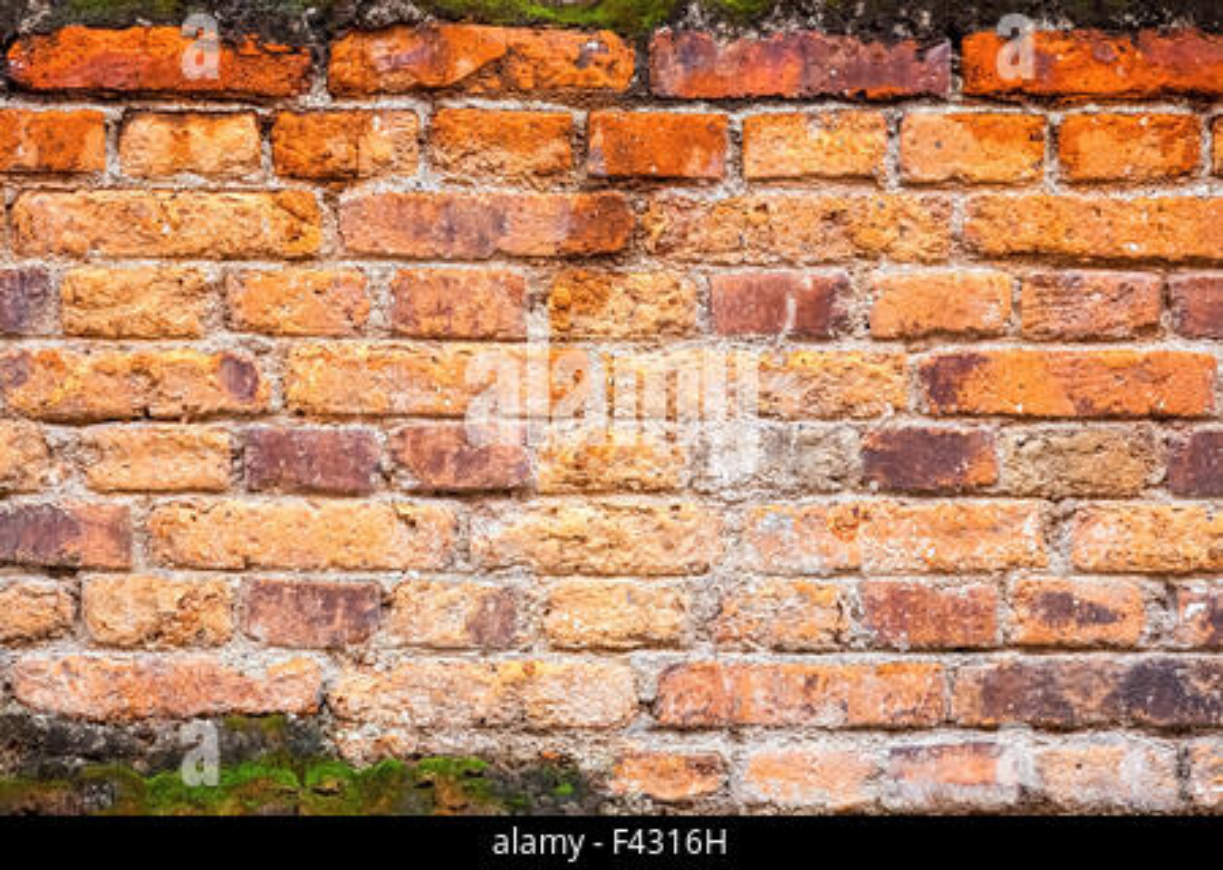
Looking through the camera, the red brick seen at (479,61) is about 116.7 cm away.
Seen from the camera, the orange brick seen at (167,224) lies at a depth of 117.0 cm.
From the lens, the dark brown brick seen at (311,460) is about 117.5 cm away.
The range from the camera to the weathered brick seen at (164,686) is 118.4 cm.
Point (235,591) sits 118.0 cm from the camera.
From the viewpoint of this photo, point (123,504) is 117.5 cm away.
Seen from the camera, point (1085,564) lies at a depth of 118.0 cm.
